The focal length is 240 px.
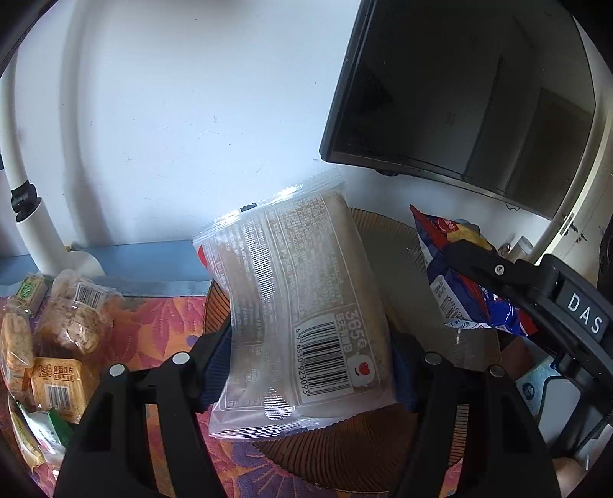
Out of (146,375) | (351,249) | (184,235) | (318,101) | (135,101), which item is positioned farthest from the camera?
(184,235)

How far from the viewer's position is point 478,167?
22.7 cm

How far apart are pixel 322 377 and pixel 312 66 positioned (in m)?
0.265

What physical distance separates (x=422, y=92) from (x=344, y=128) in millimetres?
82

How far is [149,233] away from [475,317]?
0.360 meters

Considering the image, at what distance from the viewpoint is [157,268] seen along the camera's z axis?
0.249 m

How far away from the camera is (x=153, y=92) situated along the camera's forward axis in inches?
6.23

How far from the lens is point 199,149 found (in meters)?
0.221

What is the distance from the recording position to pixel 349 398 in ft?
0.260

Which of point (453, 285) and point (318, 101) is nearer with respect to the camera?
point (453, 285)

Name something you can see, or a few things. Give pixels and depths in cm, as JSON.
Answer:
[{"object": "floral cloth", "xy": [161, 326], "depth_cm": 19.3}]

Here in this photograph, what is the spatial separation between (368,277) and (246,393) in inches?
2.94

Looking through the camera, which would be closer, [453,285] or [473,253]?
[473,253]

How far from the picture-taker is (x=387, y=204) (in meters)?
0.349

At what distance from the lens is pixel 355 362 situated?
0.279 feet

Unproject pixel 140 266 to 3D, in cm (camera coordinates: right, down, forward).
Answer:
(-20.6, 1.6, 24.6)

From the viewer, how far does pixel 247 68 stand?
175 millimetres

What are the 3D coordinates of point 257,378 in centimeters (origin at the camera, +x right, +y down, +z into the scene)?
(-2.0, 5.4, 9.2)
